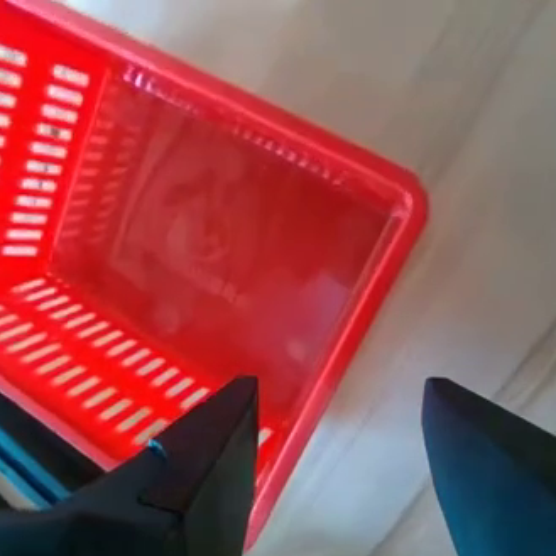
Compute the distance along the gripper's forward axis from the finger tips to the red basket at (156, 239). (in cm) Format: JSON
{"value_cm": 10.9}
How far to the left or right of where the gripper is pointing is the red basket, in cm? Format: JSON Use signs: + is left.
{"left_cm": 6.6}
